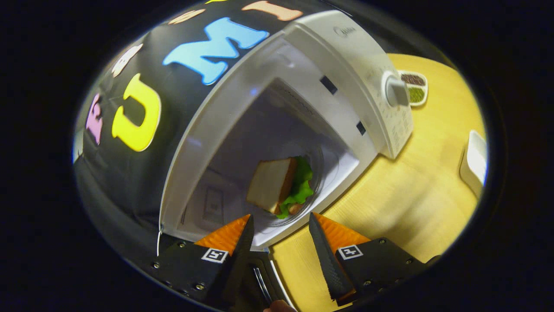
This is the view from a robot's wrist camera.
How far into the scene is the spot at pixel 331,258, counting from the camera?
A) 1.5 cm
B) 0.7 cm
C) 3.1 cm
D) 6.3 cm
D
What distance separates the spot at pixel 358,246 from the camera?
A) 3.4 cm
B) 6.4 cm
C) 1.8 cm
B
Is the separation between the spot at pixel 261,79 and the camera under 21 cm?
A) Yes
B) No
A
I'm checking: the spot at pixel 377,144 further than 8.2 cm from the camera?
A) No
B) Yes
B
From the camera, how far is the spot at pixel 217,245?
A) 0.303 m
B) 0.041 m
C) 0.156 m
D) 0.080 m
D
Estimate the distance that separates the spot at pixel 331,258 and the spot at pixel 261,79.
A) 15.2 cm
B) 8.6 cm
A
